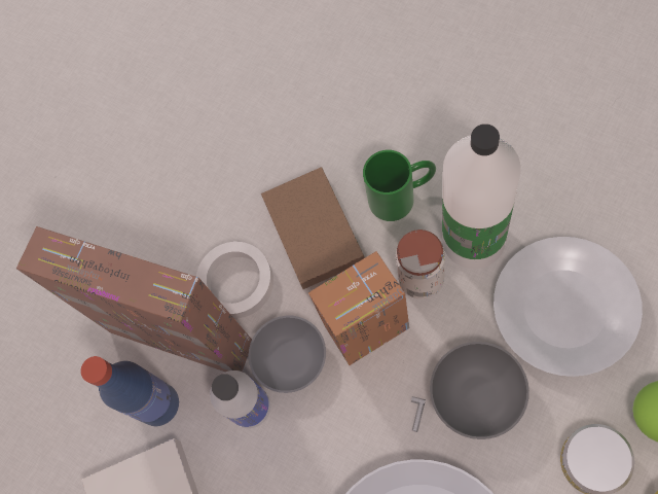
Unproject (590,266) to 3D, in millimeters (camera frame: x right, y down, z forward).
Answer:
(353, 26, 1142)

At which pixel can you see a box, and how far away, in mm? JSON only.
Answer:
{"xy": [313, 227], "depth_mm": 1192}

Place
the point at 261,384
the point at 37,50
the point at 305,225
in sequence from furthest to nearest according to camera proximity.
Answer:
the point at 37,50 → the point at 305,225 → the point at 261,384

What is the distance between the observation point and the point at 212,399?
1.039 m

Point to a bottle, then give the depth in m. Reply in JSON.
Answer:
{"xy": [240, 399], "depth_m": 1.022}

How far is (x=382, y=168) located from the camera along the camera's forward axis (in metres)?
1.186

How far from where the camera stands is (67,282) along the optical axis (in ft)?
3.018

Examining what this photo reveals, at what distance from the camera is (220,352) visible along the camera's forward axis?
41.21 inches

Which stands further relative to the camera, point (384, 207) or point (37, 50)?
point (37, 50)

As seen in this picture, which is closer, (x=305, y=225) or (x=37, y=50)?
(x=305, y=225)

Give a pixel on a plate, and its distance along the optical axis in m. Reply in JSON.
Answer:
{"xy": [568, 306], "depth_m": 1.133}

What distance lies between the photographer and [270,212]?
1208mm

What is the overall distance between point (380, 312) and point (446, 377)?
16.5cm

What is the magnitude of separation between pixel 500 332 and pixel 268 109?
484 mm

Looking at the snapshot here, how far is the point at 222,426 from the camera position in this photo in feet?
3.734

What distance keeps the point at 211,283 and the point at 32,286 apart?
0.268 metres

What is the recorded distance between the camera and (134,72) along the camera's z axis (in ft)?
4.423

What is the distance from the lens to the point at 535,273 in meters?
1.151

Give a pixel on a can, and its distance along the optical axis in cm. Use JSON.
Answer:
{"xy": [597, 459], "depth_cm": 103.3}

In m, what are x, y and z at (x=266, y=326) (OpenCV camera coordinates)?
(-0.084, 0.108, 1.151)

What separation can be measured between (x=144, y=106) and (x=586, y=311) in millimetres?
728
